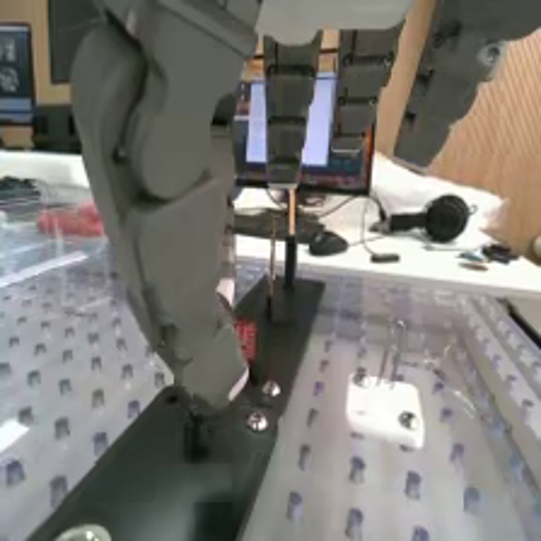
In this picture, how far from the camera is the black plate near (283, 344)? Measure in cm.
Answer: 23.3 cm.
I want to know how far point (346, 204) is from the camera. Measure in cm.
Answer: 119.9 cm.
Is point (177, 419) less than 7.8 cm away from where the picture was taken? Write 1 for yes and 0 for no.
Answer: 0
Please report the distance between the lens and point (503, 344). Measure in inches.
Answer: 10.3 in.
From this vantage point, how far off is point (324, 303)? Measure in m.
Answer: 0.322 m.
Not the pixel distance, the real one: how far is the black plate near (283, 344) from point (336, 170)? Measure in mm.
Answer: 800 mm.
